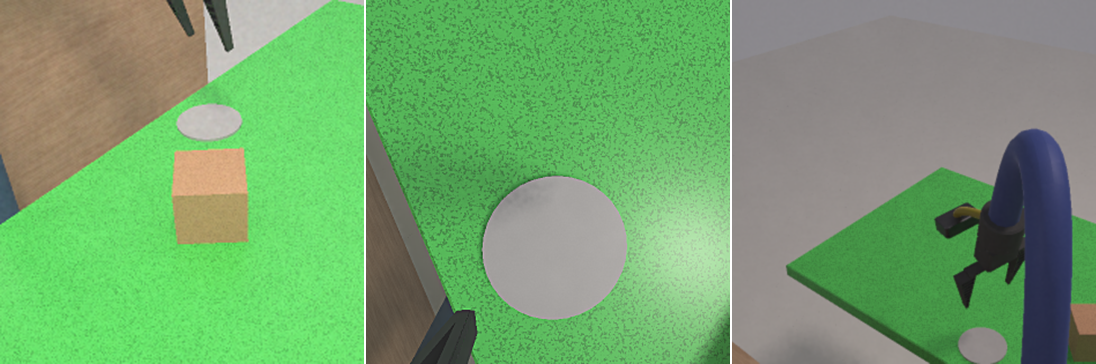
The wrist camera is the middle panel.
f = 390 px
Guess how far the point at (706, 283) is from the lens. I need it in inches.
9.8

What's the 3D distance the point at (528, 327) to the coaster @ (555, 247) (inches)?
2.1

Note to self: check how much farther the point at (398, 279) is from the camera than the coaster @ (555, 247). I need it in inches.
30.4

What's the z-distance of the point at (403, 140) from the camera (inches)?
9.0

